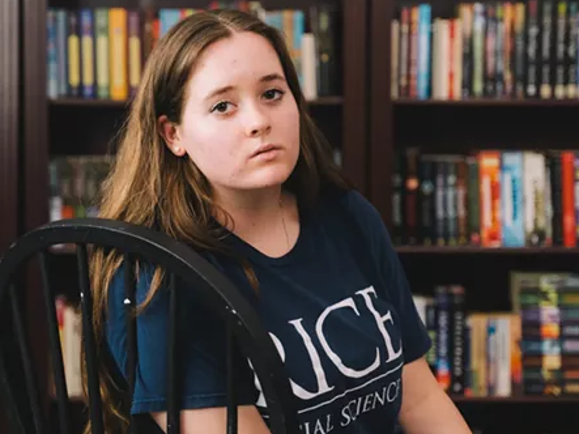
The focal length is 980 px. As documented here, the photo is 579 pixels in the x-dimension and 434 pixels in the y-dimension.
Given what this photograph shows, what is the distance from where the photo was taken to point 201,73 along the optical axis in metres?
1.10

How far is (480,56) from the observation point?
2550 mm

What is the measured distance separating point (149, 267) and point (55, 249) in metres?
1.66

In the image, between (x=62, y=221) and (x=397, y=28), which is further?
(x=397, y=28)

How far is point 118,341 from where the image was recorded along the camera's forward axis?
1.05m

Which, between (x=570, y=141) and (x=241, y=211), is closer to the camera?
(x=241, y=211)

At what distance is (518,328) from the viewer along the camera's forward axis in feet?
8.52

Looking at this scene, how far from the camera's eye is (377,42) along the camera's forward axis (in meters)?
2.48

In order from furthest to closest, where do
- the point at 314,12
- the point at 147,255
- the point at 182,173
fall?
the point at 314,12, the point at 182,173, the point at 147,255

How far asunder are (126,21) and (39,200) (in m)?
0.51

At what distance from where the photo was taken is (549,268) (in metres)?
2.82

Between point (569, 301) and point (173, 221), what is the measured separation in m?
1.72

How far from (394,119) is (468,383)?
0.75m

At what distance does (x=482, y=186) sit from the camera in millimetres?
2577

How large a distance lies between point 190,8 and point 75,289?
2.79ft

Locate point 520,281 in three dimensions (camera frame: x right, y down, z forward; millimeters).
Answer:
(606, 169, 2599)

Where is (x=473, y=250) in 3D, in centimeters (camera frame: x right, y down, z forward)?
(48, 9, 256)

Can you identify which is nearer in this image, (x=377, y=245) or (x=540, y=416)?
(x=377, y=245)

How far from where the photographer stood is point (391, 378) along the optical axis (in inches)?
47.3

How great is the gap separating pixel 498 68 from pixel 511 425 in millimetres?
1032

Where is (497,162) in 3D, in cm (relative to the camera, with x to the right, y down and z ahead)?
(54, -14, 257)

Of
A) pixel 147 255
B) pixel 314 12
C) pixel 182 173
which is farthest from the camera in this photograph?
pixel 314 12

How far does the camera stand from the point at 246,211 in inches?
47.1
